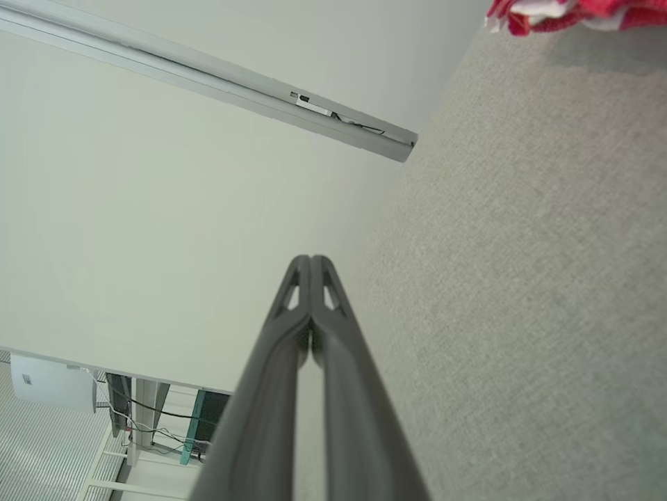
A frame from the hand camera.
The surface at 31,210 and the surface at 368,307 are 83 cm apart.
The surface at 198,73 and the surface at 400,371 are 59 cm apart.
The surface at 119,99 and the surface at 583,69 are 69 cm apart.
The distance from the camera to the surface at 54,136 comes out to 63 cm.
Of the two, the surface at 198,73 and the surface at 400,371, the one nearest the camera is the surface at 400,371.
